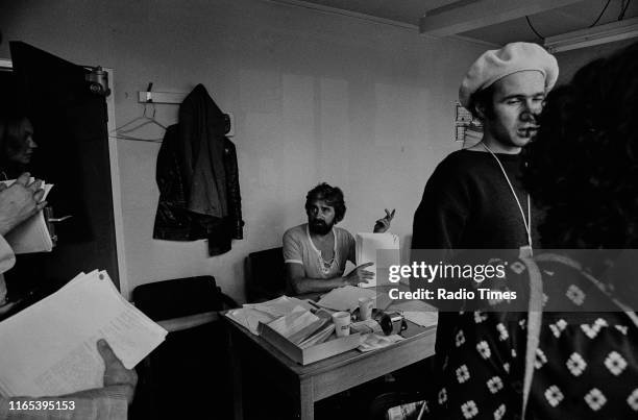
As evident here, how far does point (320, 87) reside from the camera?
11.7 feet

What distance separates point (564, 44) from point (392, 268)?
353cm

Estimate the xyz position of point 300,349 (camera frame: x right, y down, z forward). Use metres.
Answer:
(-0.07, 0.50, 1.49)

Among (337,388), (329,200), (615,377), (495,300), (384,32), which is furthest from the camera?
(384,32)

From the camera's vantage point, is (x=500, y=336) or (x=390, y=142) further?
(x=390, y=142)

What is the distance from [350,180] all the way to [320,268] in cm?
139

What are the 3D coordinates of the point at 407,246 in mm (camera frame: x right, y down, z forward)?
(917, 380, 4324)

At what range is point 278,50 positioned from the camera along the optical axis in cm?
332

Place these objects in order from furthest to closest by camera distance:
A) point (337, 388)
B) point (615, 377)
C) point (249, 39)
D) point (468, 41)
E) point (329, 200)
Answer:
point (468, 41) → point (249, 39) → point (329, 200) → point (337, 388) → point (615, 377)

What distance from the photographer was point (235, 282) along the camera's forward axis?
10.8 ft

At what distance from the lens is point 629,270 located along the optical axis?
22.1 inches

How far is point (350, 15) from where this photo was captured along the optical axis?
3.64 metres

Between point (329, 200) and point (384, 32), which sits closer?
point (329, 200)

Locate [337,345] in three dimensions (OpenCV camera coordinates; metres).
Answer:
(0.07, 0.51, 1.57)

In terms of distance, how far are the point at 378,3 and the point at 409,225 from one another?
2.15 meters

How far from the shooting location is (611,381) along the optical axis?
1.77 feet

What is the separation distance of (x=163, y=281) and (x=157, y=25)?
1.77m

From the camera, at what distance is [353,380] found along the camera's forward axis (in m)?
1.60

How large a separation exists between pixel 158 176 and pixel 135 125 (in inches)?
14.7

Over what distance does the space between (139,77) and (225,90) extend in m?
0.60

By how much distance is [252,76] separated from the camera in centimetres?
323

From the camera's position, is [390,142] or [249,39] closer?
[249,39]

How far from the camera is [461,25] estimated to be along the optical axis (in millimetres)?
2469
